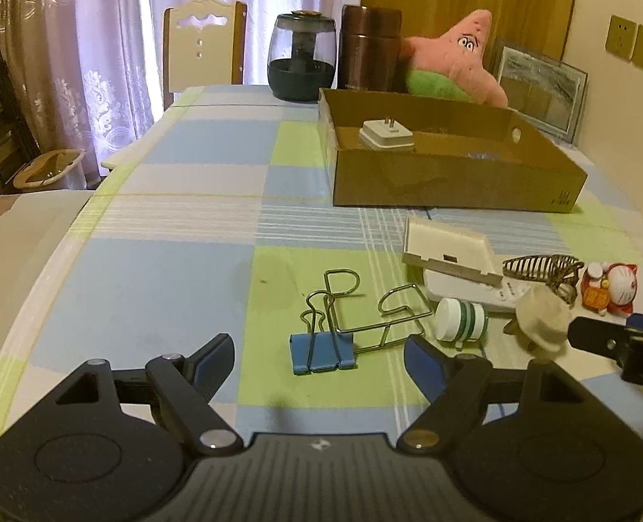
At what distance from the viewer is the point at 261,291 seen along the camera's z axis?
0.868 feet

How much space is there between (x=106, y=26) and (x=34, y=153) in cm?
93.2

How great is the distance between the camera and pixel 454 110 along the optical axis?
48.8 centimetres

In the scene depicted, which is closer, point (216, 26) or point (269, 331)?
point (269, 331)

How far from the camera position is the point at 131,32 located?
1115 millimetres

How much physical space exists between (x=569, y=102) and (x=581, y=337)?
2.159 ft

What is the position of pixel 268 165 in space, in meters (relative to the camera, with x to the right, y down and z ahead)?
(-0.064, -0.114, 0.403)

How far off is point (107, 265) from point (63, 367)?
106mm

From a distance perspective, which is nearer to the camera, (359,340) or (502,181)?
(359,340)

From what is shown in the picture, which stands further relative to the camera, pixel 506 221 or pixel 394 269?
pixel 506 221

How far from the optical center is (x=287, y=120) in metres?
0.511

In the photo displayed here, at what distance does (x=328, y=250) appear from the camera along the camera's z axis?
30.4 centimetres

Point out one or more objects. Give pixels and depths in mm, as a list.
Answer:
- chair [204,43]: 1047 mm
- pink star plush [460,58]: 504 mm
- blue binder clip [322,355]: 216 mm
- white-and-green jar [462,320]: 224 mm
- dark jar [301,63]: 542 mm
- brown canister [369,48]: 511 mm

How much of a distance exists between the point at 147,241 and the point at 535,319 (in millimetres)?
329

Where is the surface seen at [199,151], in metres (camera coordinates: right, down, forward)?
(-0.161, -0.145, 0.424)

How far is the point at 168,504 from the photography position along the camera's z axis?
0.134 feet

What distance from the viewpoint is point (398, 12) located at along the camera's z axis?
483 millimetres

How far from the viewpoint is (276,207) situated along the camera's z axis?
343 millimetres
